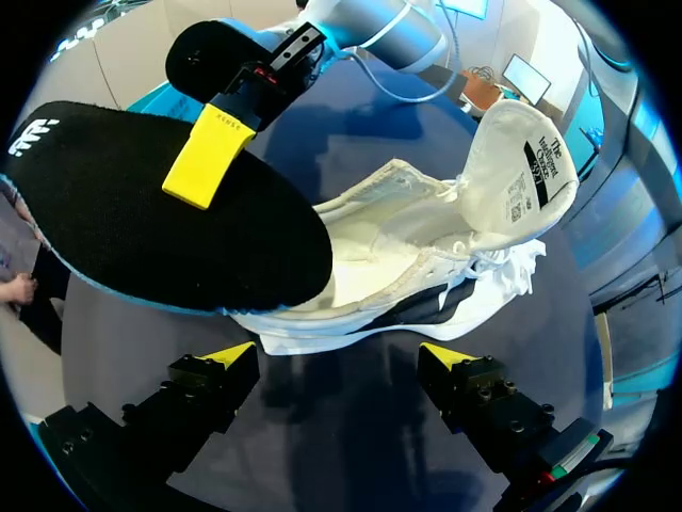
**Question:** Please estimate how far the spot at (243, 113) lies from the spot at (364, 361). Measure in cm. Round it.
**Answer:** 19

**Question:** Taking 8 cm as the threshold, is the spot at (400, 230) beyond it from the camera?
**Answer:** yes

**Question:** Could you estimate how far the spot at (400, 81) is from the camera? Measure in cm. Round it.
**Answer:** 47

